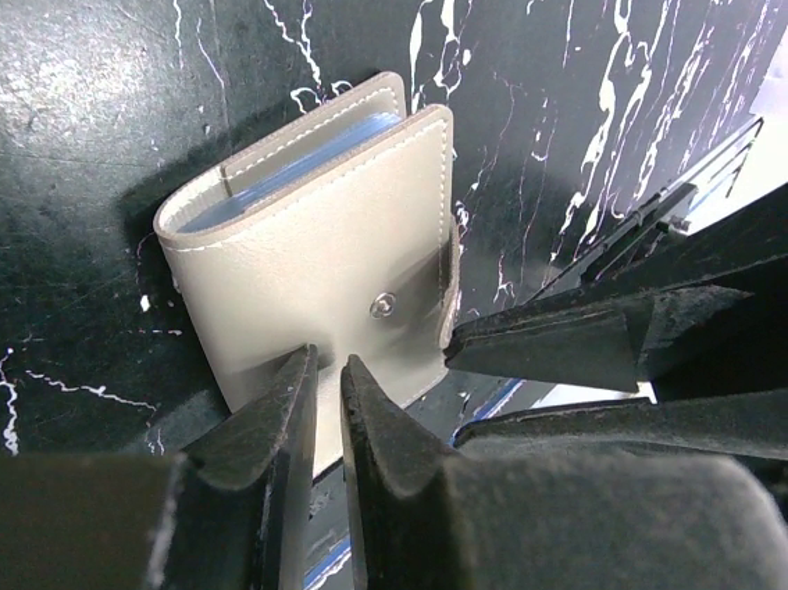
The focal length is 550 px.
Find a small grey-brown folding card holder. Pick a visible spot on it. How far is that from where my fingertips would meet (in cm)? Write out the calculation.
Where the fingertips would meet: pixel (326, 362), depth ~ 14.9 cm
Small grey-brown folding card holder: pixel (317, 239), depth ~ 12.3 cm
Forward = object depth - fingertip depth = 12.3 - 14.9 = -2.6 cm
Right of the fingertips ~ -0.2 cm
Down from the fingertips ~ -3.1 cm
Distance = sqrt(forward**2 + right**2 + down**2) = sqrt((-2.6)**2 + (-0.2)**2 + (-3.1)**2) = 4.1 cm
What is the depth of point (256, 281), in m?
0.118
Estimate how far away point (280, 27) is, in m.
0.115
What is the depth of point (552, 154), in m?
0.242
